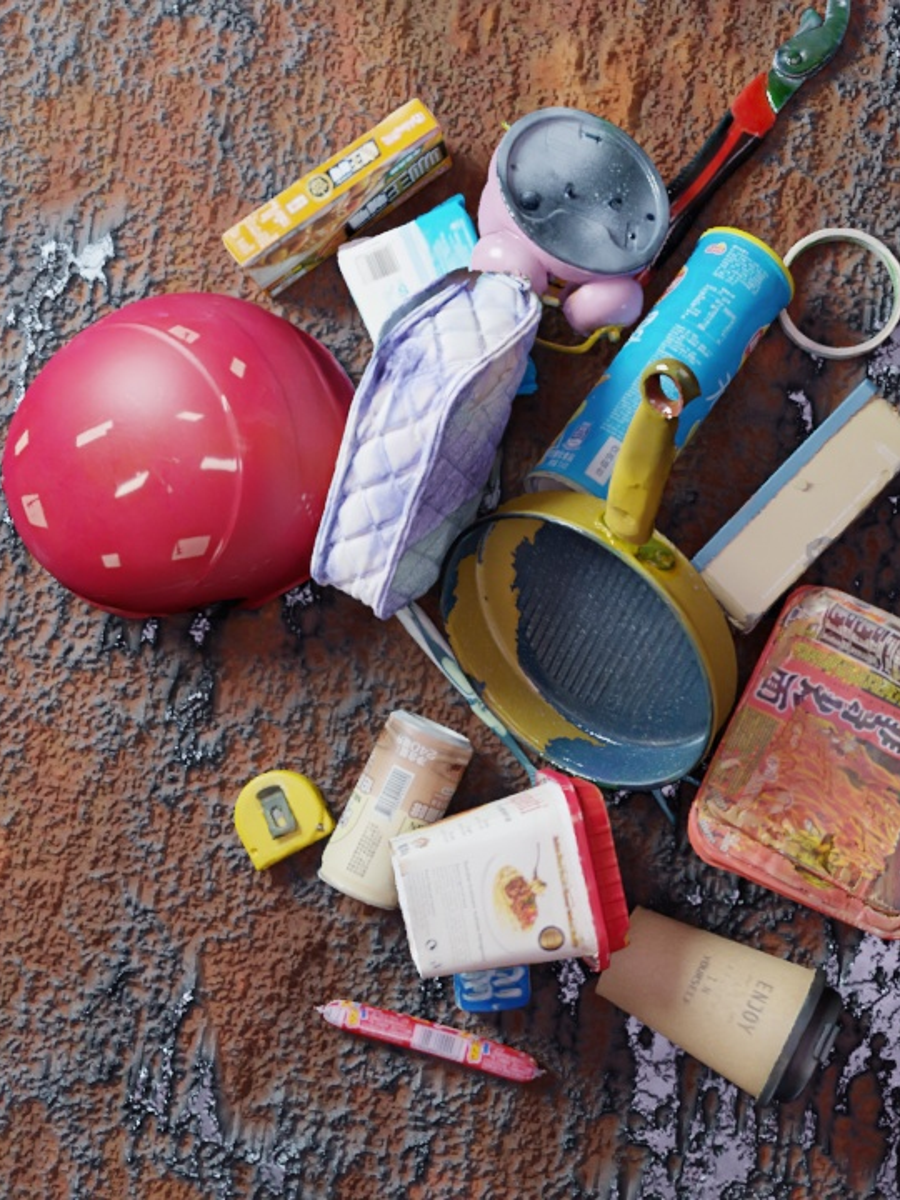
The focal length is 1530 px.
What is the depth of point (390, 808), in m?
0.940
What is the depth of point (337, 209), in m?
0.974
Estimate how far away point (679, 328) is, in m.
0.916
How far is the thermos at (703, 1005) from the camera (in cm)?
94.8
